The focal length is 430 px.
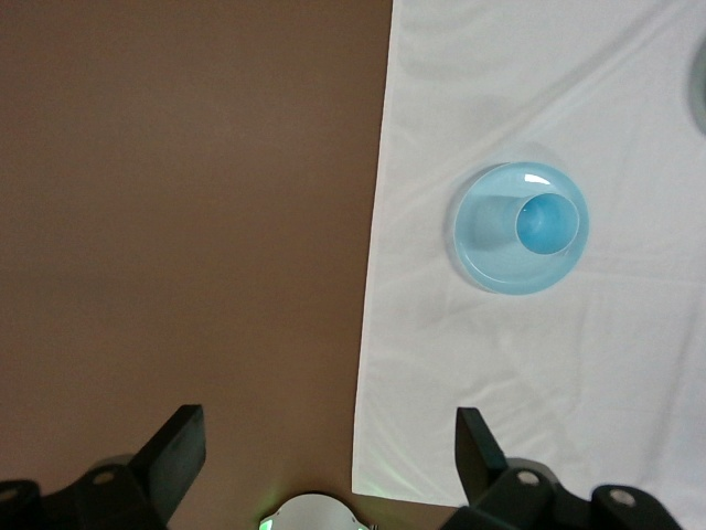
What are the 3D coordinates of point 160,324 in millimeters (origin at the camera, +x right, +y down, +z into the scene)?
(-297, 82, 645)

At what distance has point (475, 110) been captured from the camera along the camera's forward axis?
1.862 feet

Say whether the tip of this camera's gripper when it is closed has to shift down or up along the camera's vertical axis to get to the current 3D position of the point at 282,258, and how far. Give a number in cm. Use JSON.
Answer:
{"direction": "up", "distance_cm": 7.8}

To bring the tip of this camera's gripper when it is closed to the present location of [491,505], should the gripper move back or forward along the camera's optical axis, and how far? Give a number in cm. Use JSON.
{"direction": "back", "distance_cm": 7.0}

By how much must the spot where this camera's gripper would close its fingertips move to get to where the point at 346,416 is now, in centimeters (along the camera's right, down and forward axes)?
(-0.5, 16.8, 50.5)

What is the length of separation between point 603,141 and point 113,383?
0.805 metres

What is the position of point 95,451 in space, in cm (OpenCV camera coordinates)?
(-43.0, 29.8, 69.7)

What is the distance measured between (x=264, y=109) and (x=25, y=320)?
489 mm

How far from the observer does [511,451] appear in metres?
0.672

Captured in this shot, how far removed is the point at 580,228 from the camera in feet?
1.937

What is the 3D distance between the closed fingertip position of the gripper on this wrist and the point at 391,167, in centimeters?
47.3

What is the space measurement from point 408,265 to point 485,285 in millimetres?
114

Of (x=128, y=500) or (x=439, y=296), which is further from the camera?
(x=439, y=296)

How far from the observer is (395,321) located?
2.077 feet

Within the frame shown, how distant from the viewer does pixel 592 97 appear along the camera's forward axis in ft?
1.835

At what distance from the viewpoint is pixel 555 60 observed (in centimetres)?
55.1

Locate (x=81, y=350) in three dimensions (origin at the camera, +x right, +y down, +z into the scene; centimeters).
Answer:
(-42.8, 12.6, 65.9)

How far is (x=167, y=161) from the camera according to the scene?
59.4 cm

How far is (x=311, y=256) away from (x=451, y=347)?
247mm

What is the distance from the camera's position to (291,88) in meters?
0.569

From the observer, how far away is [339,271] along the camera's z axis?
0.620 metres

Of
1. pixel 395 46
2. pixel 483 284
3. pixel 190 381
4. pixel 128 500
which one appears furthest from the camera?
pixel 190 381

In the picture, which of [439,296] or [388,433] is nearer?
[439,296]

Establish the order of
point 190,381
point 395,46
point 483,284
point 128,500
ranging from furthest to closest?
point 190,381, point 483,284, point 395,46, point 128,500

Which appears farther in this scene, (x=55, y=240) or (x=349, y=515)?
(x=349, y=515)

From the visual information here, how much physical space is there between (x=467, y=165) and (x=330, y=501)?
56.9 centimetres

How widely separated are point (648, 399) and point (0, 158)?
101.3 cm
